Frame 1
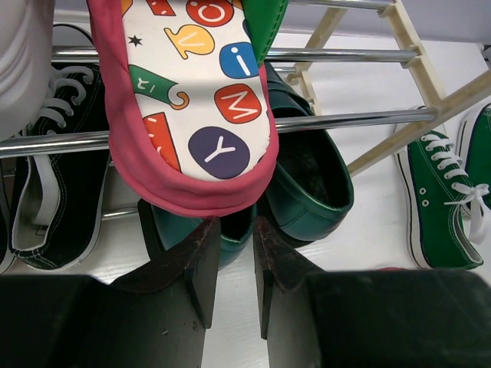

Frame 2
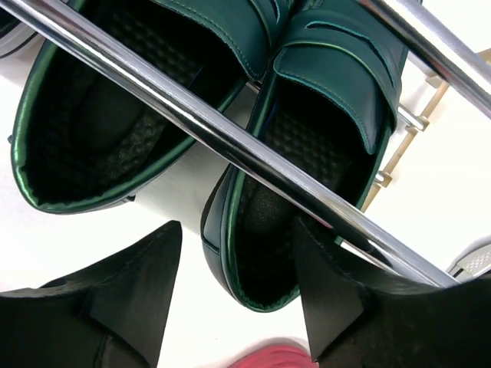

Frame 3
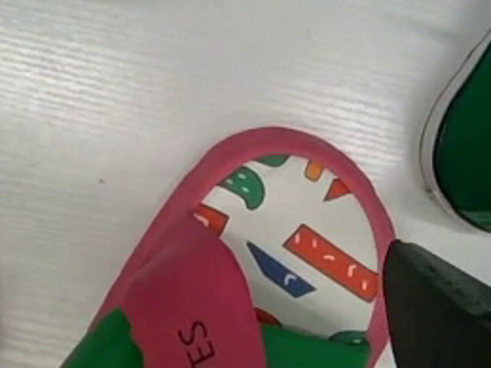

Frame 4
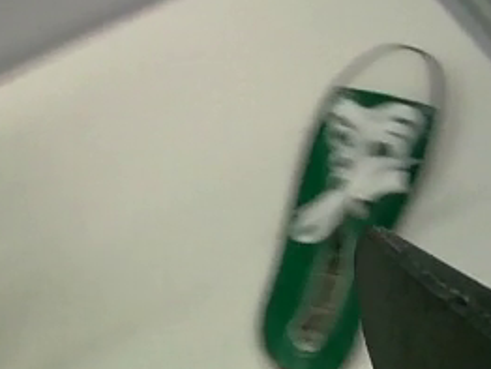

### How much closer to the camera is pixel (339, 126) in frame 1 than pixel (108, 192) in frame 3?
4.5in.

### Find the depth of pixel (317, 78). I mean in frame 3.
Approximately 12.9in.

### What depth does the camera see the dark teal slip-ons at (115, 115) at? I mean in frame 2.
Approximately 6.9in.

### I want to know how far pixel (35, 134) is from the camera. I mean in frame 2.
Approximately 4.9in.

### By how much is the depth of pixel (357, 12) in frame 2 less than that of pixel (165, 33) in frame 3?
5.7in.

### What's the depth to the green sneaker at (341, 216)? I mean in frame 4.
Approximately 17.9in.

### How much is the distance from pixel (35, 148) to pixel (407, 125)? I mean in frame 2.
Approximately 11.2in.

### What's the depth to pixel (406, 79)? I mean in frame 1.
Approximately 21.2in.

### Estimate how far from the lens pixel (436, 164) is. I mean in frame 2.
Approximately 11.7in.

